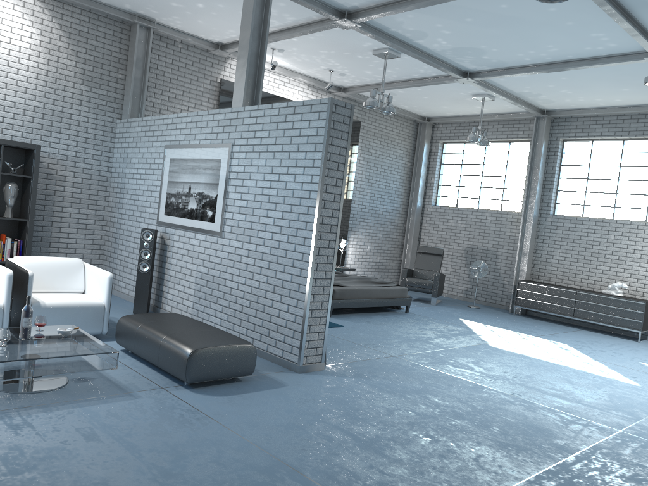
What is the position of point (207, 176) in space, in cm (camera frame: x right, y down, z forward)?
(-131, -75, 635)

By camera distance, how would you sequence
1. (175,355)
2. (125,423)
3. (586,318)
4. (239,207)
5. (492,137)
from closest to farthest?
(125,423), (175,355), (239,207), (586,318), (492,137)

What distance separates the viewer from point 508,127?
38.3 ft

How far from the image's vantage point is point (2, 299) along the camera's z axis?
193 inches

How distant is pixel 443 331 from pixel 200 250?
3767 mm

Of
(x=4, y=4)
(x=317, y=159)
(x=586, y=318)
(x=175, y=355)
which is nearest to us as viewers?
(x=175, y=355)

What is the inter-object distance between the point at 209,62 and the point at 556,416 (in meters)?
7.33

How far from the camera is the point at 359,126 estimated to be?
37.8ft

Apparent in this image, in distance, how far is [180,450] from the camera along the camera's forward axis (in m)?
3.23

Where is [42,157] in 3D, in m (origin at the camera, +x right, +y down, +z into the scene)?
(-3.81, -1.15, 7.58)

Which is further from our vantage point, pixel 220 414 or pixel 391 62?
pixel 391 62

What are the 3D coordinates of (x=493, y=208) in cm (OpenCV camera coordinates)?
(365, -74, 1204)

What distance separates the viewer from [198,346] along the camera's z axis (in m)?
4.33

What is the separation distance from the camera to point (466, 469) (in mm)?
3443

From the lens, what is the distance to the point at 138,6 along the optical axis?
7665 millimetres

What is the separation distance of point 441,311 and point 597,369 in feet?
11.9

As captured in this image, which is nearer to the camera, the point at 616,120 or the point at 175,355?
the point at 175,355

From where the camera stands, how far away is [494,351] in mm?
7122

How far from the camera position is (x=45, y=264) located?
18.4 feet

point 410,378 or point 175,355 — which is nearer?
point 175,355

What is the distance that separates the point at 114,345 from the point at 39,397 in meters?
1.53

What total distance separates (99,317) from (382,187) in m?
8.11

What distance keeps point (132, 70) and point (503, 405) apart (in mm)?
6574
